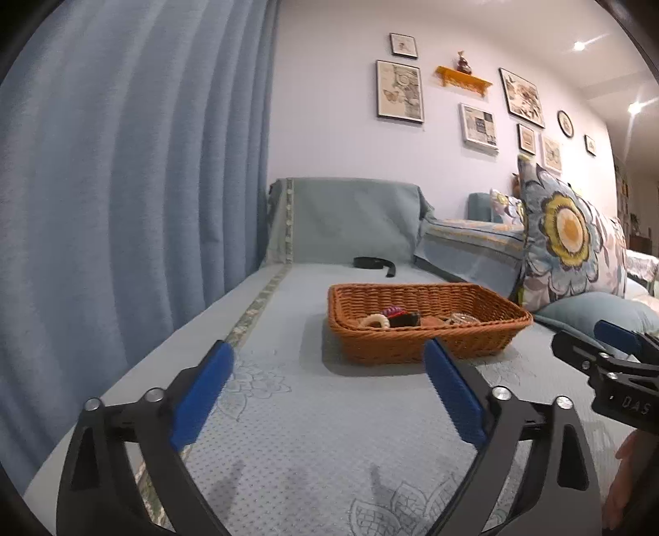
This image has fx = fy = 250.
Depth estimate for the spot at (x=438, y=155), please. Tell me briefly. About 136cm.
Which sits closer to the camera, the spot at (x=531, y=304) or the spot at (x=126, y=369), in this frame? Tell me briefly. The spot at (x=126, y=369) sits closer.
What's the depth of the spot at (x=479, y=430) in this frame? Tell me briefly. That's 6cm.
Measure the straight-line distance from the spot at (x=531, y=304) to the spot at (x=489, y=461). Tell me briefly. Just about 59cm.
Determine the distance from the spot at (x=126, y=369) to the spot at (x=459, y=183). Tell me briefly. I'd say 177cm.
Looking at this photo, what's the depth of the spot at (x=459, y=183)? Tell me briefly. I'd estimate 140cm.
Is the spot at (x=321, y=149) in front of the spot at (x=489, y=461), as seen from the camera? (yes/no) No.
